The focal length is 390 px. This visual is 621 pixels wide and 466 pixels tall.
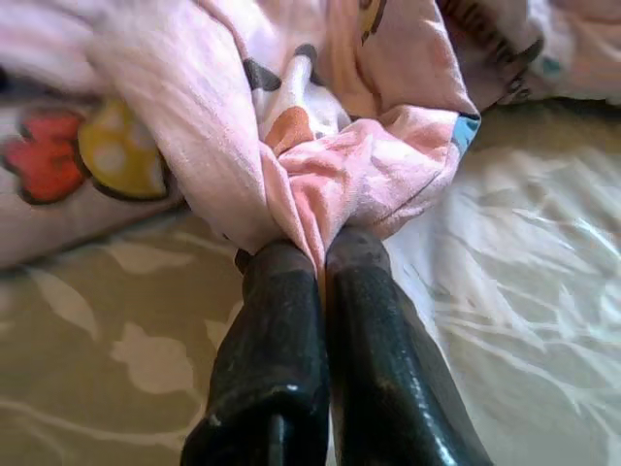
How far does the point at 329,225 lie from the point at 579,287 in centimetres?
15.8

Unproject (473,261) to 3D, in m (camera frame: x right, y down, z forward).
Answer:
(0.081, 0.015, 0.186)

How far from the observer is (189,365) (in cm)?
15.1

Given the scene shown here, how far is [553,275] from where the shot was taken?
18.3 centimetres

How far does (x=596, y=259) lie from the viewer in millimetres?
189

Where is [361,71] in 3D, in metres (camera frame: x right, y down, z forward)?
(0.024, -0.068, 0.165)

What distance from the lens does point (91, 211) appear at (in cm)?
17.4

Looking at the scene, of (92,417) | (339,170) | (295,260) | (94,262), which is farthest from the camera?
(94,262)

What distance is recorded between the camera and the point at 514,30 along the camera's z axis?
202 millimetres

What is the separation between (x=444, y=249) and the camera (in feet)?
0.620

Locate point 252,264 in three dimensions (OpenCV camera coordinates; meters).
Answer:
(-0.011, 0.007, 0.077)

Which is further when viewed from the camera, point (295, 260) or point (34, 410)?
point (34, 410)

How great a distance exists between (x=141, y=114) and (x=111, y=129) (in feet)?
0.290

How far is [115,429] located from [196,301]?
0.055m

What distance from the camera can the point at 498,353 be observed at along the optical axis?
0.160 metres

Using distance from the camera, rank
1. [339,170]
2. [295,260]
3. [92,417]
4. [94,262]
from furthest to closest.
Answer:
[94,262], [92,417], [339,170], [295,260]

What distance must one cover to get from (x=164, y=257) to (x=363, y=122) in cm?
10.6

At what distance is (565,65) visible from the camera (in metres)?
0.224

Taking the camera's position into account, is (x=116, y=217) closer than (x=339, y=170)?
No

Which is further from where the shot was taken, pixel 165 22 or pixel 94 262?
pixel 94 262

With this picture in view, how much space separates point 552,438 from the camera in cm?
14.1

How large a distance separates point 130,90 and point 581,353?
19.2 centimetres

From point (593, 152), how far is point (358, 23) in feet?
0.573
